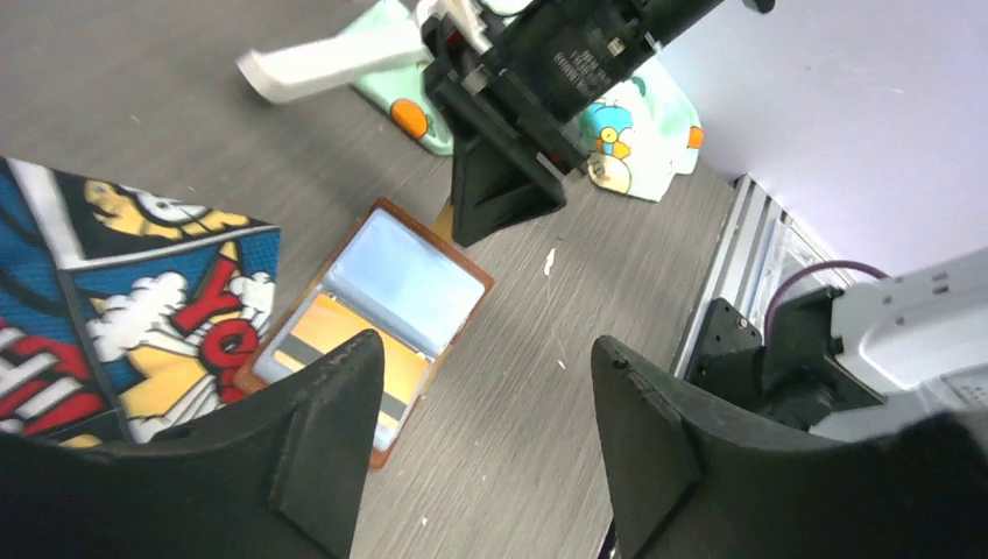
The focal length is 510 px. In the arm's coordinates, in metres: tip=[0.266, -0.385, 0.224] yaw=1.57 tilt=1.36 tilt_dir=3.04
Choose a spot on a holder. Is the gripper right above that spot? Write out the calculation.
Holder: pixel (396, 292)
Spot straight below the gripper: (348, 441)
Error right in the picture ≈ 0.016 m
Error up in the picture ≈ 0.095 m
Picture right, in the arm's axes = (cos(yaw), sin(yaw)) = (cos(1.57), sin(1.57)) = (0.001, 1.000)
Picture up, in the arm's axes = (-sin(yaw), cos(yaw)) = (-1.000, 0.001)
Move = error right × picture right + error up × picture up = 0.016 × (0.001, 1.000) + 0.095 × (-1.000, 0.001) = (-0.095, 0.016) m
Goal = tip + move = (0.266, -0.385) + (-0.095, 0.016) = (0.171, -0.369) m
Distance to move = √((-0.095)² + 0.016²) = 0.096 m
Lined up (within 0.02 m)? 0.096 ≥ 0.02, so no
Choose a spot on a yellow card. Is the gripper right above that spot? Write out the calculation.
Yellow card: pixel (331, 322)
Spot straight below the gripper: (348, 441)
Error right in the picture ≈ -0.023 m
Error up in the picture ≈ 0.068 m
Picture right, in the arm's axes = (cos(yaw), sin(yaw)) = (cos(1.57), sin(1.57)) = (0.001, 1.000)
Picture up, in the arm's axes = (-sin(yaw), cos(yaw)) = (-1.000, 0.001)
Move = error right × picture right + error up × picture up = -0.023 × (0.001, 1.000) + 0.068 × (-1.000, 0.001) = (-0.068, -0.023) m
Goal = tip + move = (0.266, -0.385) + (-0.068, -0.023) = (0.198, -0.408) m
Distance to move = √((-0.068)² + (-0.023)²) = 0.072 m
Lined up (within 0.02 m)? 0.072 ≥ 0.02, so no
